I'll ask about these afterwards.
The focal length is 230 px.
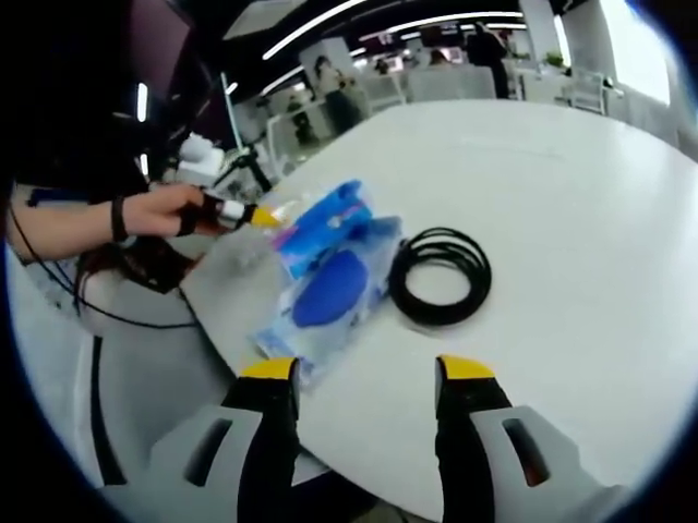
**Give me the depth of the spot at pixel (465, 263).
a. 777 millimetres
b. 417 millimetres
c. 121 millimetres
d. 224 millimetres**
d

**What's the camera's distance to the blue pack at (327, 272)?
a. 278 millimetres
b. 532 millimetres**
a

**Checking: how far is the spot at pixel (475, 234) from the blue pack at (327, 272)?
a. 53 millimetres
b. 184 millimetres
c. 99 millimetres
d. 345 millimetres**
b

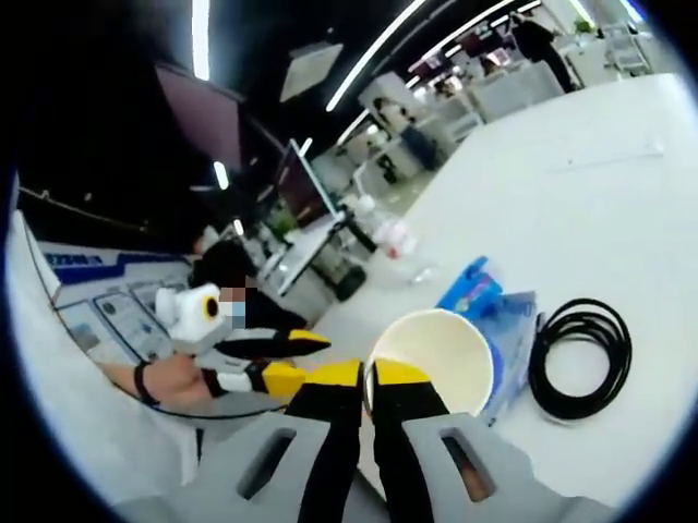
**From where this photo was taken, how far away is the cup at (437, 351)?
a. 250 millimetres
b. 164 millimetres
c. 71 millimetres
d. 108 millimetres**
d

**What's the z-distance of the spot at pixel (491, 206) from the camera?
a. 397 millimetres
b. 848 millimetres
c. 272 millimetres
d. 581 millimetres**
a

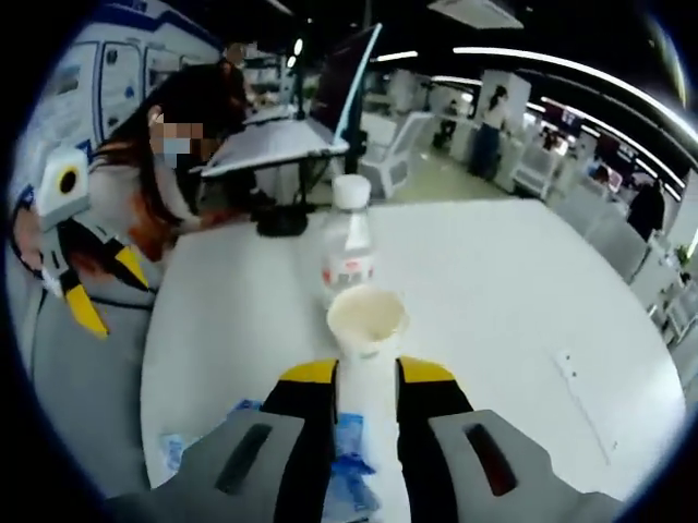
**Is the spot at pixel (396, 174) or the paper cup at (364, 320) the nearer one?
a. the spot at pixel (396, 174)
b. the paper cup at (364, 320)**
b

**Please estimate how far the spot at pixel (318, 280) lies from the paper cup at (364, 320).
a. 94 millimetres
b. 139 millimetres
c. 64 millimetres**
b

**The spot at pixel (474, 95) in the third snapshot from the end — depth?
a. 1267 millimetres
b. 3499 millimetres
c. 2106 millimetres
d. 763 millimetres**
d

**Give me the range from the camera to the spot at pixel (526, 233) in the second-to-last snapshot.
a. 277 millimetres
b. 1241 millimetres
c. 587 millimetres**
a

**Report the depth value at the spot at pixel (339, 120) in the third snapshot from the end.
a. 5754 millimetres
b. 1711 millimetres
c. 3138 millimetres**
c

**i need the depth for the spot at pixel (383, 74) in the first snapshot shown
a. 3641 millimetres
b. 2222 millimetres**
b

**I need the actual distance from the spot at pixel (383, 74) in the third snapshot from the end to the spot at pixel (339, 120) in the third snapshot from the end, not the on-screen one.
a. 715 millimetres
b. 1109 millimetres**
b

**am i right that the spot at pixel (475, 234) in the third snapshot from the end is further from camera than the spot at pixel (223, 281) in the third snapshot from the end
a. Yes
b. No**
b

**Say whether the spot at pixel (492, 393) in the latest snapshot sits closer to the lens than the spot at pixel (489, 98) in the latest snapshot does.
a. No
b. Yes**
b

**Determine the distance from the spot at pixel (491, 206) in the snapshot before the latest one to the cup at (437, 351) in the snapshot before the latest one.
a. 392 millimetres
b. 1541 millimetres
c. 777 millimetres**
a

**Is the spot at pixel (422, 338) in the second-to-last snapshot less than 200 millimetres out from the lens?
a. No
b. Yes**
b

